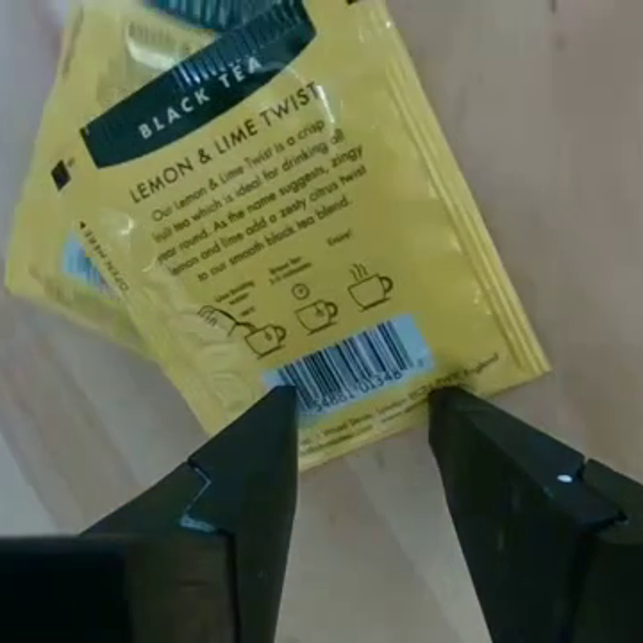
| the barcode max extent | 2.4 centimeters |
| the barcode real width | 1.1 centimeters |
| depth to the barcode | 10.1 centimeters |
